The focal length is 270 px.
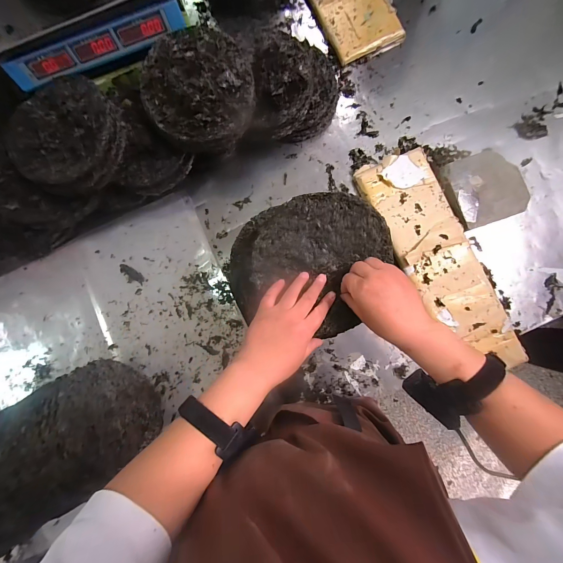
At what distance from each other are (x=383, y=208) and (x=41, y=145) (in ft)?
2.105

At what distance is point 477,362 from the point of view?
286 millimetres

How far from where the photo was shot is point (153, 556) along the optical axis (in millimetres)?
212

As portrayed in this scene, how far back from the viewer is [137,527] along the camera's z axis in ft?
0.692

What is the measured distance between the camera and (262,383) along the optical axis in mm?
308

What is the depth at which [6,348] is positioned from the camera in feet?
1.954

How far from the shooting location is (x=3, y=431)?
0.398 metres

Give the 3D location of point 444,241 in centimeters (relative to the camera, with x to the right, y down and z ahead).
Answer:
(34.2, -8.4, 57.3)

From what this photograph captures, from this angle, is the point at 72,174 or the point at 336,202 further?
the point at 72,174

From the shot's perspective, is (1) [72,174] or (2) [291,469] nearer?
(2) [291,469]

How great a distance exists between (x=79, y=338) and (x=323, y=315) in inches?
21.40

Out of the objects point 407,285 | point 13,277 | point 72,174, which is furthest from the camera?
point 13,277

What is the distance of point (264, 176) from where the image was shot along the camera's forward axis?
621mm

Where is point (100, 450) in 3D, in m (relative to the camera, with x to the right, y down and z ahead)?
(-0.269, 0.251, 0.404)

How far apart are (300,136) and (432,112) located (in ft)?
1.014

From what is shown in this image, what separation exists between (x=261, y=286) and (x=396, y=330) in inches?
7.29

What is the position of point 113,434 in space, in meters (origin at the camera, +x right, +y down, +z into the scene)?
(-0.271, 0.246, 0.439)

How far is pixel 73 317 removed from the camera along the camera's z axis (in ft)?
1.932

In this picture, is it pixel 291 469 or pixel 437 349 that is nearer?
pixel 291 469

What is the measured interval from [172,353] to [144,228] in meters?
0.283

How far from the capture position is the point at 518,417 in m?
0.257

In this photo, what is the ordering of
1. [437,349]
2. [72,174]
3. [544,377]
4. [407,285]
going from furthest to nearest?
[544,377], [72,174], [407,285], [437,349]

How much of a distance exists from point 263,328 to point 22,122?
1.792 ft
